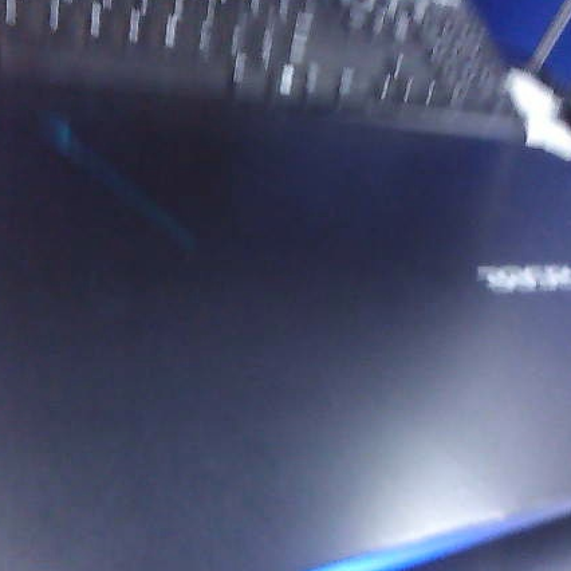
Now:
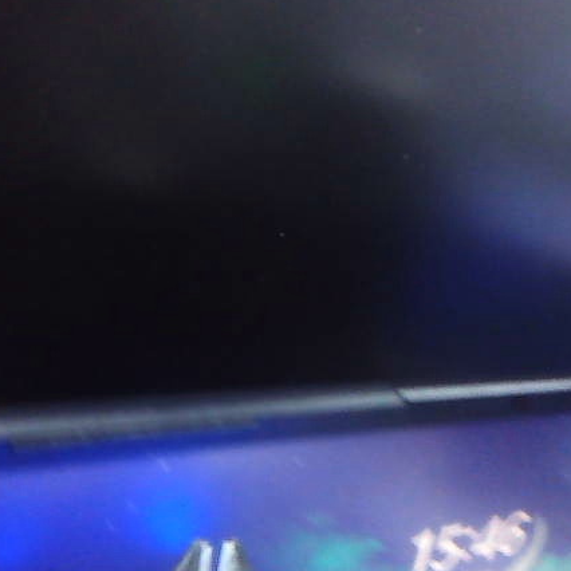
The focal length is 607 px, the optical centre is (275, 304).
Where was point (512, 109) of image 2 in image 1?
out of view
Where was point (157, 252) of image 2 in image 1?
out of view
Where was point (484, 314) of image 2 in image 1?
out of view
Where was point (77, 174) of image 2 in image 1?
out of view
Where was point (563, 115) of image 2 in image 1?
out of view
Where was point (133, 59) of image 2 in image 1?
out of view
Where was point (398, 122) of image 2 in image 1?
out of view
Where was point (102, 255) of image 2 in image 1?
out of view
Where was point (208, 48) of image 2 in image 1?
out of view
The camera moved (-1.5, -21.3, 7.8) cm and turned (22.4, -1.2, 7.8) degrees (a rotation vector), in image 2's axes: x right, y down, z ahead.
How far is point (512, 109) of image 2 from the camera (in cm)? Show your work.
Same point in image 1: out of view, so can't triangulate
Depth ~ 28.3 cm
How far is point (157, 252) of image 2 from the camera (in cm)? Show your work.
Same point in image 1: out of view, so can't triangulate
Depth ~ 22.9 cm
